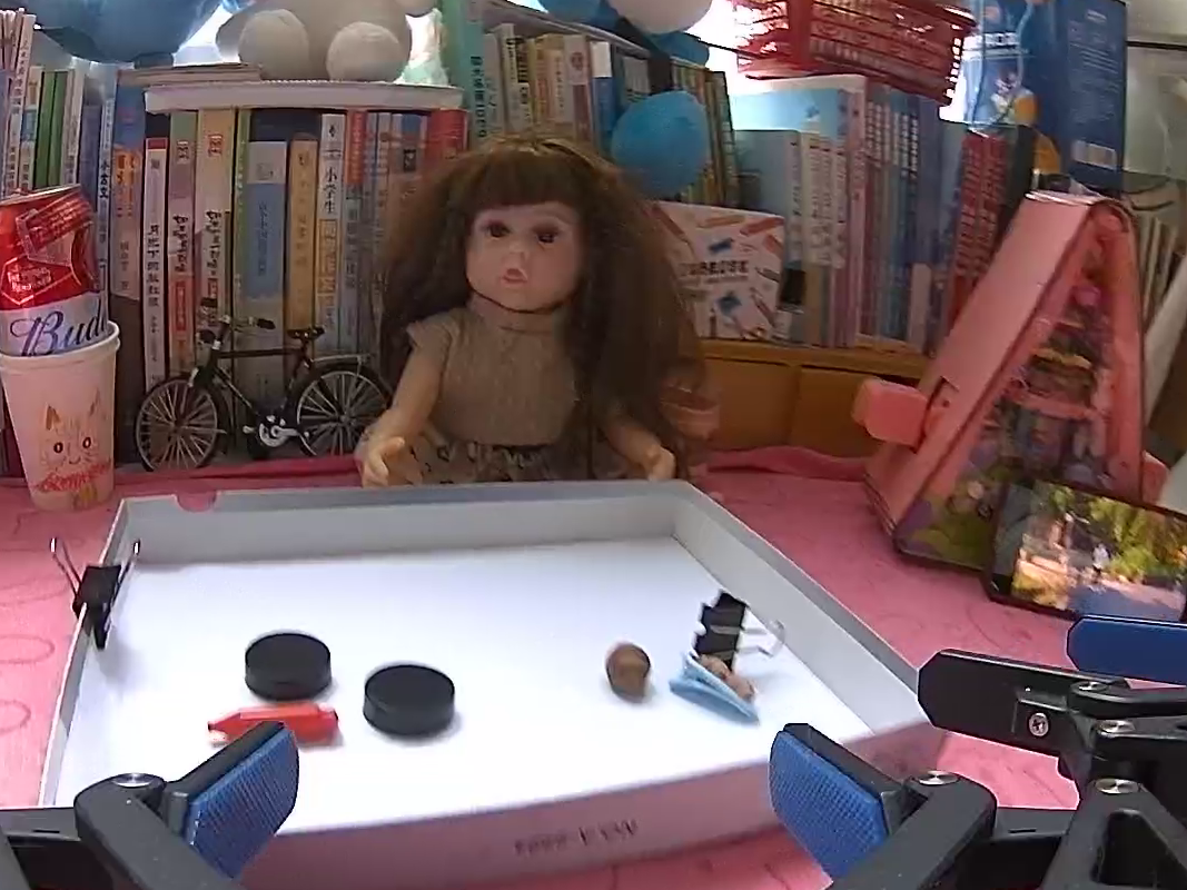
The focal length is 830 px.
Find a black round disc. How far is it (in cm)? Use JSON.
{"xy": [406, 696], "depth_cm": 29.1}
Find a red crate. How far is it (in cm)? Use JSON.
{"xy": [808, 19], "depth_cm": 55.7}
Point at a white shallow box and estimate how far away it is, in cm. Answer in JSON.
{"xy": [511, 586], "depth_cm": 39.9}
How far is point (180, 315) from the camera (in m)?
0.50
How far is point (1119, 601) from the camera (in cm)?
42.0
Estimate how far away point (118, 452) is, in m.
0.50
